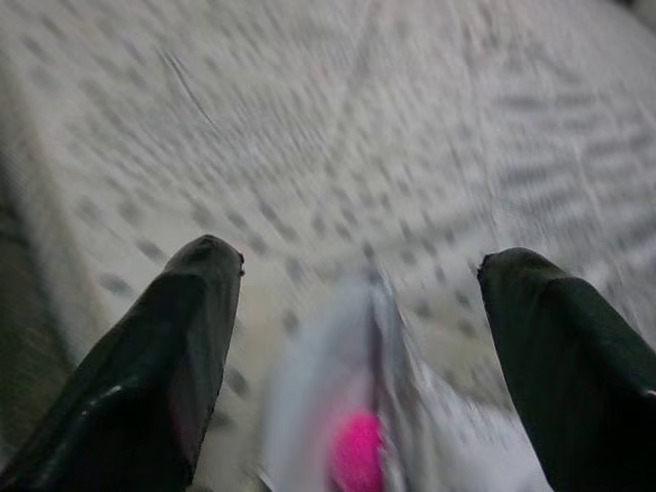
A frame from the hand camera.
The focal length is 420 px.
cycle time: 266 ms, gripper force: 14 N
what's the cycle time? The cycle time is 266 ms.
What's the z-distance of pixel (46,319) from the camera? 12.7 cm
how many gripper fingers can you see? Two gripper fingers are visible.
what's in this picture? A blurry wrist-camera view of two dark gripper fingers over a pale, dark-spotted fabric surface, with a shiny whitish plastic-looking item and a bright pink patch between them.
